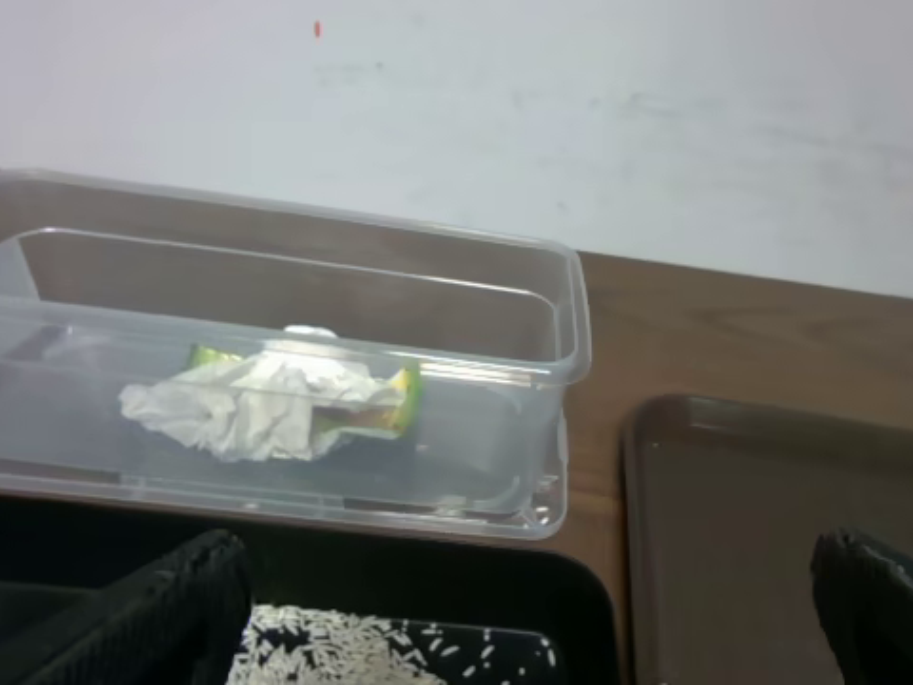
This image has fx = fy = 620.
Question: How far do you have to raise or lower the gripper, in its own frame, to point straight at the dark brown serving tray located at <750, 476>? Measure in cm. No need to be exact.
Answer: It's 16 centimetres down in the gripper's frame.

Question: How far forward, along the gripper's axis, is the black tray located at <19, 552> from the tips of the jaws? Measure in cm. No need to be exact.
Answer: I'd say 11 centimetres.

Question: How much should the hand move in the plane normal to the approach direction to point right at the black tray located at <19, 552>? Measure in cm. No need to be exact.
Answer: You'd move 20 centimetres to the left and 11 centimetres down.

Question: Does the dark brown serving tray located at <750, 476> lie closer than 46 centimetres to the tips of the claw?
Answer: yes

